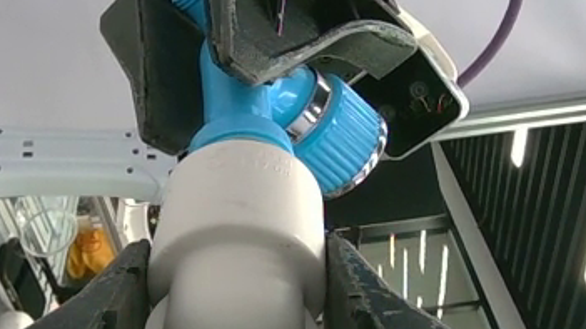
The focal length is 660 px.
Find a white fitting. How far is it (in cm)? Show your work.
Location: (234, 266)
Endpoints: (150, 320), (316, 327)
Span in pixels = sqrt((316 - 150)^2 + (327 - 320)^2) = 166 px
Physical span: about 3.1 cm
Depth = focal length * physical span / span in pixels = 660 * 3.1 / 166 = 12.3 cm
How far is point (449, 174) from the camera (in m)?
5.031
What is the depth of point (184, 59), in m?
0.212
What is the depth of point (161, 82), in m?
0.194
